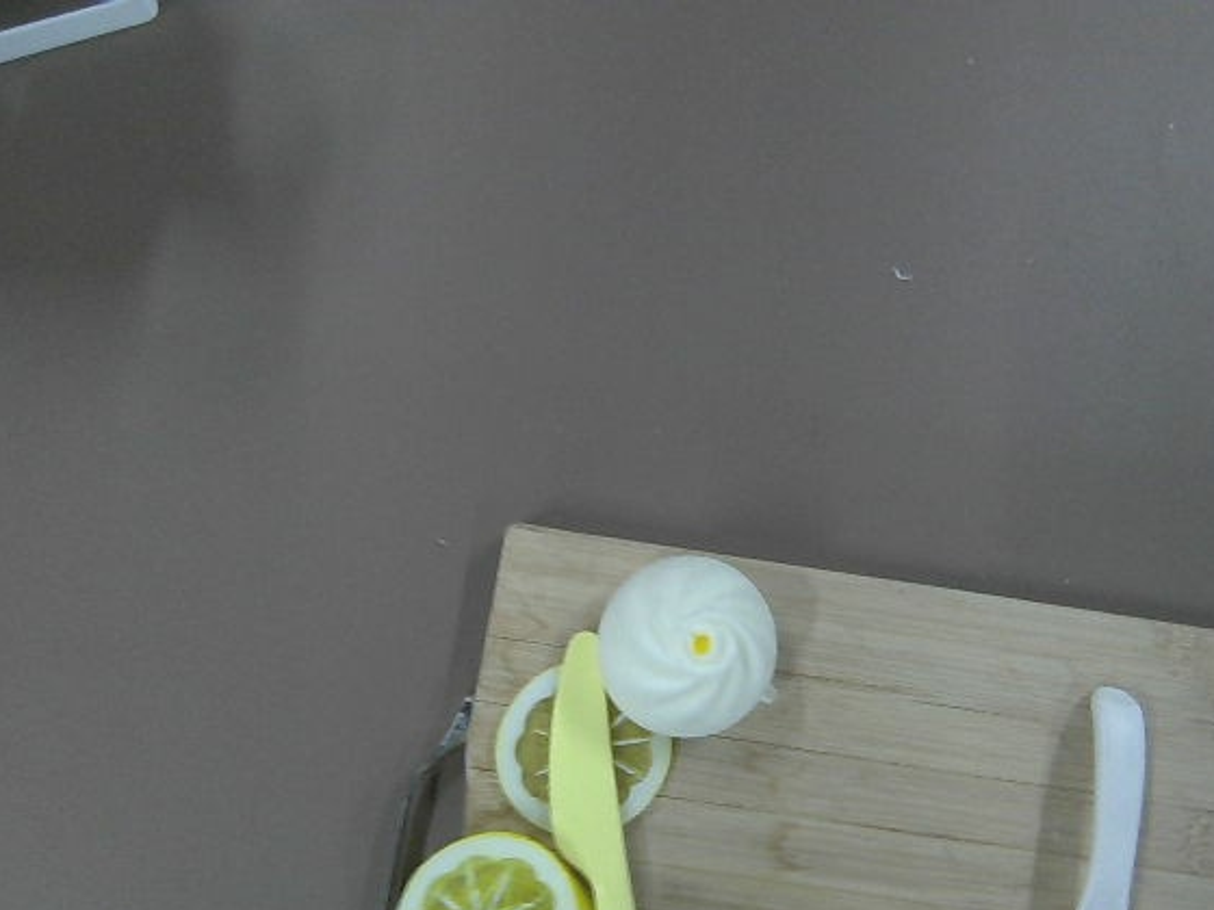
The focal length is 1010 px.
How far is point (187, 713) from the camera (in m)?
0.348
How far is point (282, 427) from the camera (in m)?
0.363
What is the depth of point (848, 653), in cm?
35.3
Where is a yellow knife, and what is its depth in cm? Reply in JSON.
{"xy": [588, 824], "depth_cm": 32.9}
